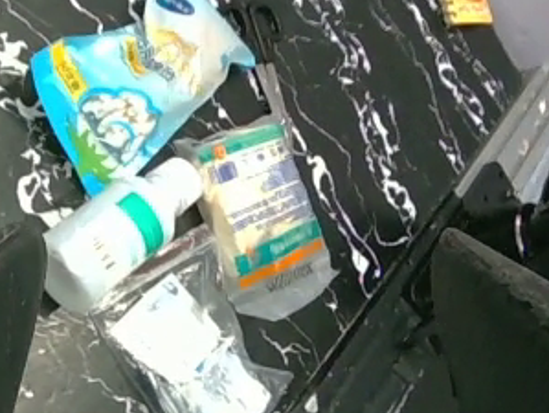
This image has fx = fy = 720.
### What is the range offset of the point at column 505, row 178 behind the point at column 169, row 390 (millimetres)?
291 millimeters

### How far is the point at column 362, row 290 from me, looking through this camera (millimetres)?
535 millimeters

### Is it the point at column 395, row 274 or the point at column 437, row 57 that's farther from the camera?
the point at column 437, row 57

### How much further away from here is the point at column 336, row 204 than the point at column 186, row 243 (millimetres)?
107 millimeters

